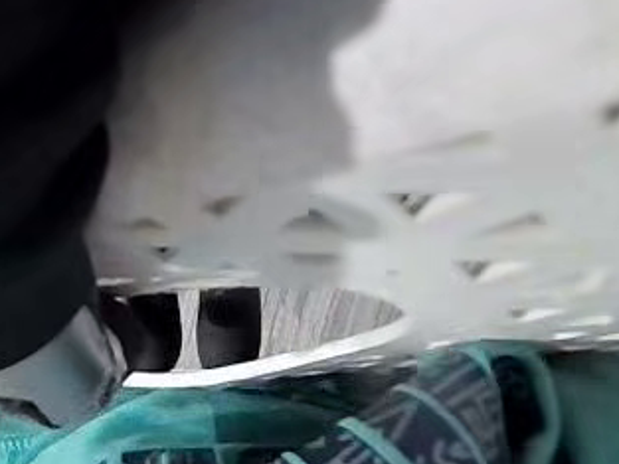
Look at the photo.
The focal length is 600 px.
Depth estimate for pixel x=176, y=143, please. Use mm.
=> 69 mm.
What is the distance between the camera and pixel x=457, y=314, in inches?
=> 4.7 in.
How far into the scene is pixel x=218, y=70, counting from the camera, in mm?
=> 61 mm.
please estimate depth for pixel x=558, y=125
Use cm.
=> 6.7 cm.
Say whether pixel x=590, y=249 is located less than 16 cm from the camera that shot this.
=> Yes.
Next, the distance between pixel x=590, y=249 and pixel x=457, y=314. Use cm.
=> 2.7 cm.
